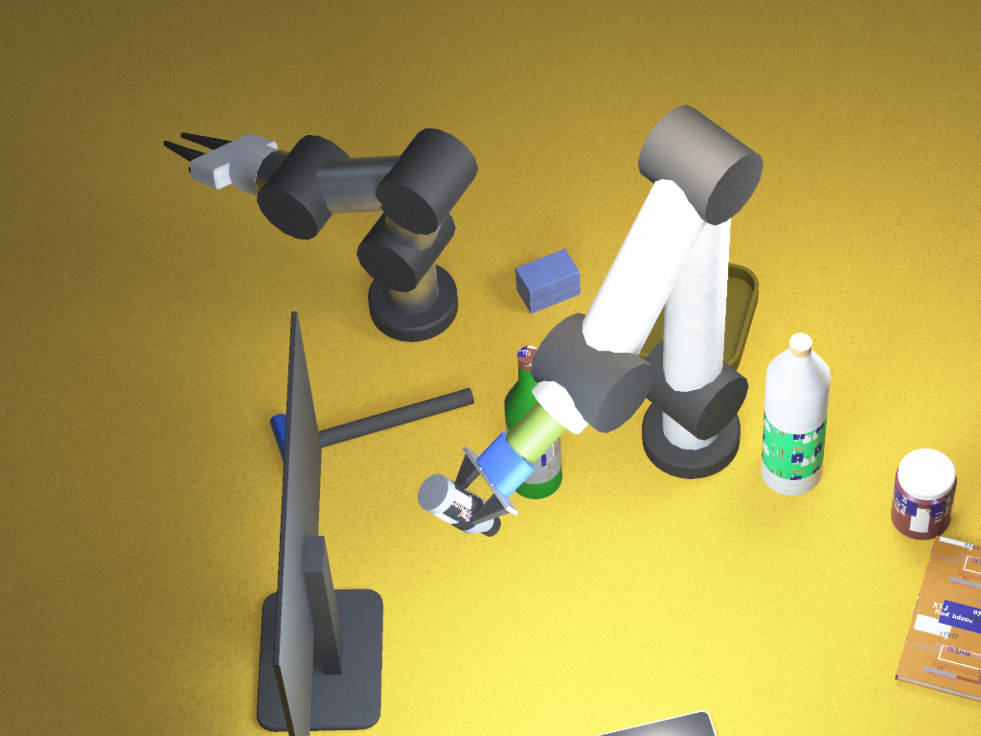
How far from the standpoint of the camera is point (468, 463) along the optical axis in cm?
361.7

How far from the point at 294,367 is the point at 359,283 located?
664 mm

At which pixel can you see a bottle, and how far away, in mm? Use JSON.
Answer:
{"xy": [454, 505], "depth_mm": 3553}

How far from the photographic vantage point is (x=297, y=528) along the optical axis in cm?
353.6

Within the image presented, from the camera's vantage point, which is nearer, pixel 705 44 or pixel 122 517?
pixel 122 517

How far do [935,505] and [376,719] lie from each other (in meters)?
0.825

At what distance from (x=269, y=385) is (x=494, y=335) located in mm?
345

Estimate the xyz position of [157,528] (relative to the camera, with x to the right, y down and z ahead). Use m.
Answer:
(-0.478, 0.231, 3.964)

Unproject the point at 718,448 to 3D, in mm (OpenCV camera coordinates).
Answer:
(326, 115, 3957)

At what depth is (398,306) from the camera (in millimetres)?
4116

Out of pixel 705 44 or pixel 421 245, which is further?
pixel 705 44

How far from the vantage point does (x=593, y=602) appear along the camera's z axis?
12.657ft

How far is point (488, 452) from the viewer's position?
3.594 meters

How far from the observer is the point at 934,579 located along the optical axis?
3.837 meters

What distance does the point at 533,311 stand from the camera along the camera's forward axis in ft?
13.629

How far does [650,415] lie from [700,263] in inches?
17.27

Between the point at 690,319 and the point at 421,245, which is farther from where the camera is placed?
the point at 421,245

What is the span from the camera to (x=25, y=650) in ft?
12.653
